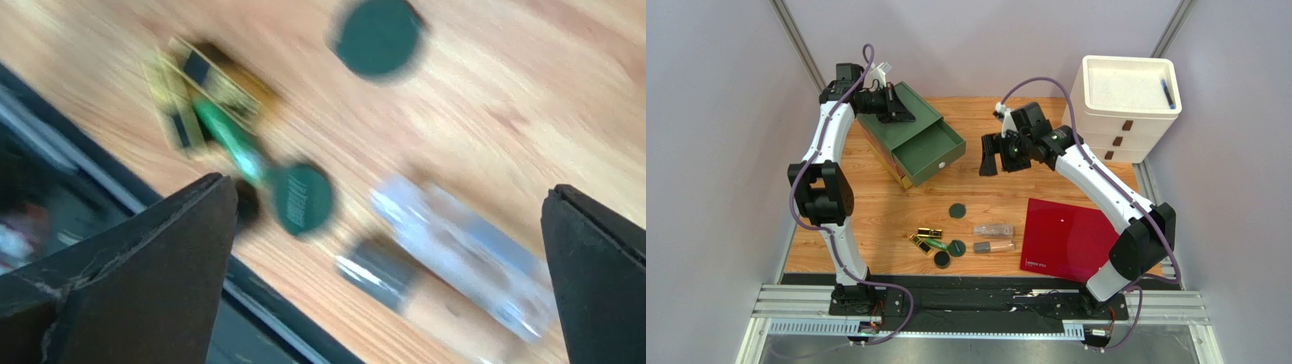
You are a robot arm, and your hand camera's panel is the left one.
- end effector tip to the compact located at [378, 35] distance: 22.7 centimeters
